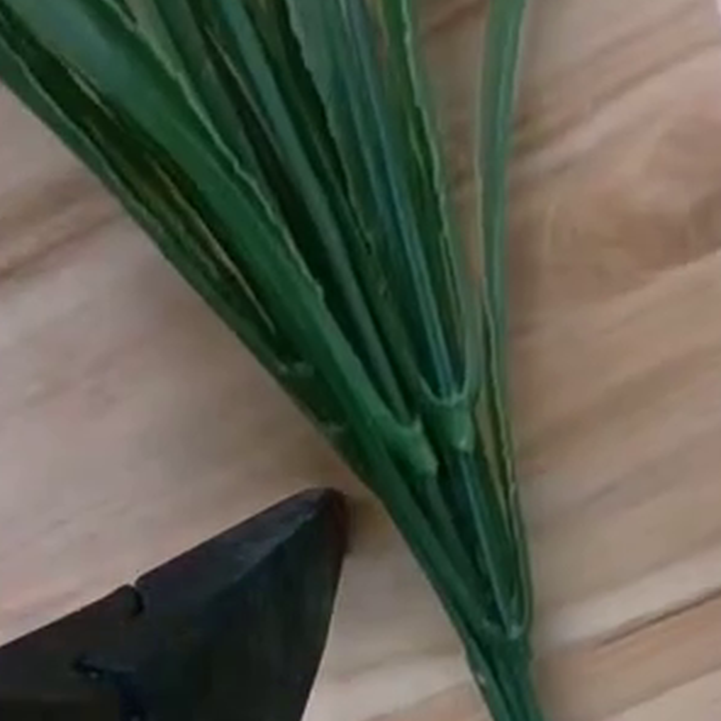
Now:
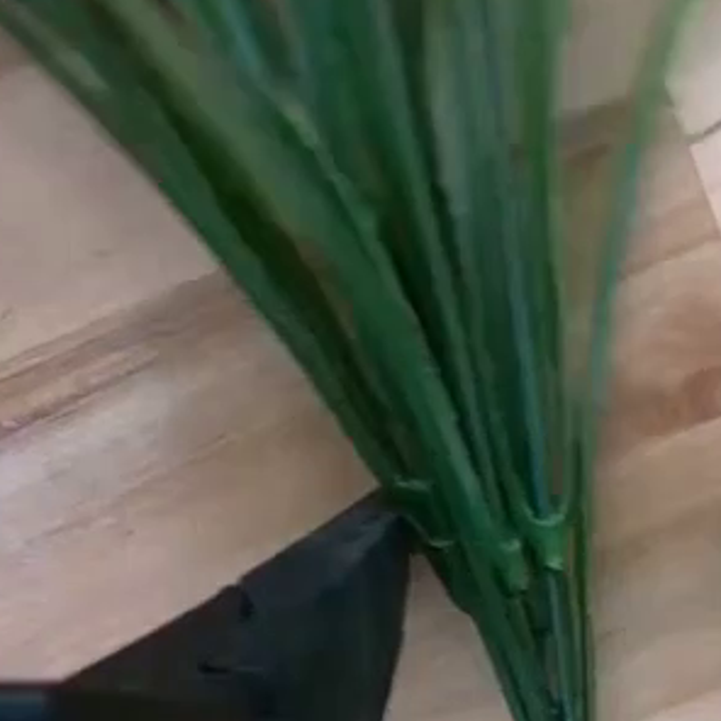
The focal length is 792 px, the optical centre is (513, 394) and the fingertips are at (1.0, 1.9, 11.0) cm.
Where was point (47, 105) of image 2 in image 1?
out of view
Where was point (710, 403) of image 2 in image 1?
[719, 230]
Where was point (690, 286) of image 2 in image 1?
[695, 98]
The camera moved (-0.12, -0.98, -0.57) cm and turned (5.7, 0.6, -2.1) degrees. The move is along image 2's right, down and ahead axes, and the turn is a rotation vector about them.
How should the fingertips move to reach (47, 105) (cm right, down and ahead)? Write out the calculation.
In image 1: out of view, so can't triangulate
Depth by eye ≈ 9.0 cm
Right of the camera = (x − centre x) × depth / focal length = (47 − 513) × 9.0 / 792 = -5.3 cm
Down from the camera = (y − centre y) × depth / focal length = (105 − 394) × 9.0 / 792 = -3.3 cm
From the fingertips = (right, down, depth) − fingertips = (-5.3, -3.3, 9.0) − (1.0, 1.9, 11.0) = (-6.3, -5.2, -2.0) cm
Between the fingers? no
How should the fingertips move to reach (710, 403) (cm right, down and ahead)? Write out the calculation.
In image 1: (719, 230)
Lens distortion: small
Without the rotation = (719, 230) rotated by (-5.7, -0.6, 2.1) degrees = (712, 318)
Disparity in y = 318 − 403 = -85 px
Pixels from centre = 318 − 394 = -76 px
Depth = (focal length × move down − pixels from centre × move ahead) / disparity = (792 × (-0.98) − (-76) × (-0.57)) / (-85) = (-776.16 − 43.32) / (-85) = -819.48 / (-85) = 9.6 cm
Right of the camera = (x − centre x) × depth / focal length = (710 − 513) × 9.6 / 792 = 2.4 cm
Down from the camera = (y − centre y) × depth / focal length = (403 − 394) × 9.6 / 792 = 0.1 cm
From the fingertips = (right, down, depth) − fingertips = (2.4, 0.1, 9.6) − (1.0, 1.9, 11.0) = (1.4, -1.8, -1.4) cm
Between the fingers? no
